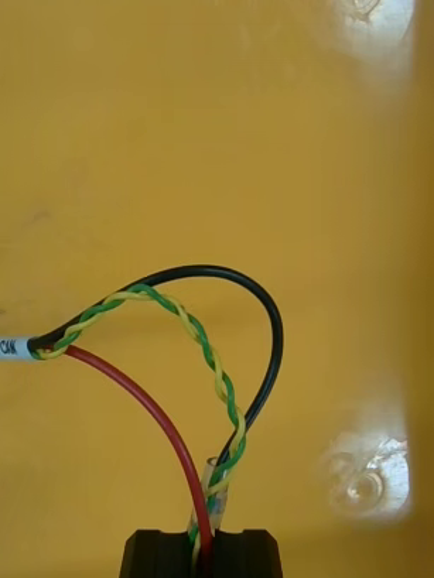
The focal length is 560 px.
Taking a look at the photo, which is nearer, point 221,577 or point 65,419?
point 221,577

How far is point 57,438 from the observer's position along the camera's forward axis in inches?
6.67

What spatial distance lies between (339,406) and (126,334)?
7.3 cm

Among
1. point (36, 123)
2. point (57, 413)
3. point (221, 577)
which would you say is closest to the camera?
point (221, 577)

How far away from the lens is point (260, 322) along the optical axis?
0.170 meters

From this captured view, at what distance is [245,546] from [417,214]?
0.366ft

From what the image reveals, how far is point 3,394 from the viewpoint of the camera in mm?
163

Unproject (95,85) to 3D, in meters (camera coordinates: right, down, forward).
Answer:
(-0.032, -0.054, 0.146)

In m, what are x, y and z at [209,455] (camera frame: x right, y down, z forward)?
(-0.002, 0.053, 0.179)

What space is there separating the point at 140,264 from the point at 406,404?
0.099 m

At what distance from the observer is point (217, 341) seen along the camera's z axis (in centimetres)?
16.9

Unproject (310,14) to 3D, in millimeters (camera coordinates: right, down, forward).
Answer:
(25, -75, 150)

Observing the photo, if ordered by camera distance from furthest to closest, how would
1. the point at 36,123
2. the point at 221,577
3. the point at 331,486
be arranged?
the point at 331,486
the point at 36,123
the point at 221,577

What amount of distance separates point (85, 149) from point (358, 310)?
0.094m

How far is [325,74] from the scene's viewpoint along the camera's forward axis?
15.5 cm

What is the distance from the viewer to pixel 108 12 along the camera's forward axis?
0.142m

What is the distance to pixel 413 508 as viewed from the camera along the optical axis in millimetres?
196

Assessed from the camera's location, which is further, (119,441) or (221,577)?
(119,441)

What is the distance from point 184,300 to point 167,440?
0.046 meters

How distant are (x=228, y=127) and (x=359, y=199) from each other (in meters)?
0.045

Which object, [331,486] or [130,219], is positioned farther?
[331,486]

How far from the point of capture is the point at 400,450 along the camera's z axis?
189mm

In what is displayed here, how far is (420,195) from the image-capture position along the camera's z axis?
168 millimetres
